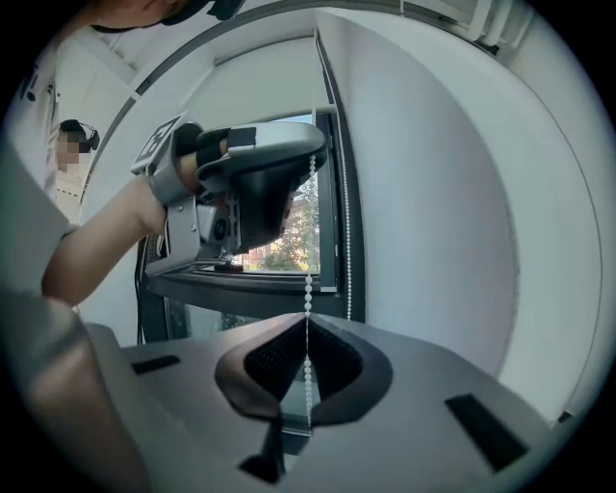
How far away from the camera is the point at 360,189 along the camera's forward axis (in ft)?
0.867

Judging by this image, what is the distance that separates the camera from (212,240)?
9.8cm

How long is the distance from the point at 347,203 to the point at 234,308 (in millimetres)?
349

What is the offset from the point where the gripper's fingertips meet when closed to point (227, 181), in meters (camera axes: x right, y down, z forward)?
(-0.063, -0.107, 0.004)

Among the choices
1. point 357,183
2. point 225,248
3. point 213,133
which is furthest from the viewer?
point 357,183

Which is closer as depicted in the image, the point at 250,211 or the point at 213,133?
the point at 213,133

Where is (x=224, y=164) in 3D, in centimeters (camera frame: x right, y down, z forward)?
(-6.3, -6.0, 9.2)

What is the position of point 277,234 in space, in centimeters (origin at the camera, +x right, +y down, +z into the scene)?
(-3.1, -0.9, 14.1)

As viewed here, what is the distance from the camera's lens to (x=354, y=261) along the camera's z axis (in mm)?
249

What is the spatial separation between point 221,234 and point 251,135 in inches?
3.17

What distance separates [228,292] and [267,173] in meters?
0.313

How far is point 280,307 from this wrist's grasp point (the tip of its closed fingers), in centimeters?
22.0

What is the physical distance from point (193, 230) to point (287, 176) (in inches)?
3.51

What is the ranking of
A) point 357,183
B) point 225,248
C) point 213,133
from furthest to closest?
point 357,183 > point 225,248 > point 213,133

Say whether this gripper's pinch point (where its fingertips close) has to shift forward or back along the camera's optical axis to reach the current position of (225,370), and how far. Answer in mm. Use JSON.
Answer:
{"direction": "back", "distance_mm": 66}

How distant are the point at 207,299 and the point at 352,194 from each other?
1.424 feet

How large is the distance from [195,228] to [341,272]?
25.5cm

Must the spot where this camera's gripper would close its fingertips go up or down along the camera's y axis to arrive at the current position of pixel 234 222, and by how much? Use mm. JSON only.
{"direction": "up", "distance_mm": 73}

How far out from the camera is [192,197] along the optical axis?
92 mm

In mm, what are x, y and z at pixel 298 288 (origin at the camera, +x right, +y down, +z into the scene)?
(-20, 91, 289)

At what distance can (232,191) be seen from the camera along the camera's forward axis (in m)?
0.123

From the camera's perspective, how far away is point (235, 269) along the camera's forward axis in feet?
1.422

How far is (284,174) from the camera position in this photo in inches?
4.83

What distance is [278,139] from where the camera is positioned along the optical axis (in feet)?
0.308

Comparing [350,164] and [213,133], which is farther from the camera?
[350,164]

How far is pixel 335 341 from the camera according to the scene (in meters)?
0.071

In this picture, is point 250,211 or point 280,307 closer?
point 250,211
